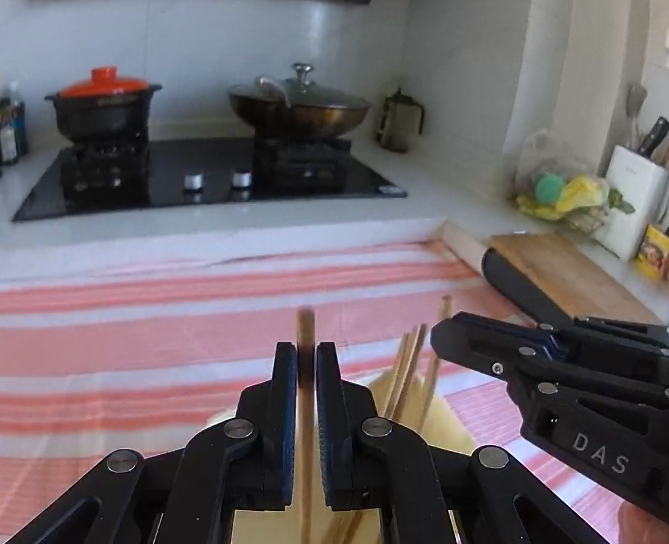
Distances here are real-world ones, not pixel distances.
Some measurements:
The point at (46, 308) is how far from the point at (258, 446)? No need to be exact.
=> They're about 48 centimetres apart.
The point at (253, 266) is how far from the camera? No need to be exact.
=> 56 centimetres from the camera.
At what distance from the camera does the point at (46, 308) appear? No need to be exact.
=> It's 39 centimetres away.
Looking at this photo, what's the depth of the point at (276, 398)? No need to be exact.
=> Roughly 9 centimetres.
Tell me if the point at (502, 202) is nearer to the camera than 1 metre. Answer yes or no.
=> Yes.
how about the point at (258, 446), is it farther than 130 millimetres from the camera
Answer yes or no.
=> No.
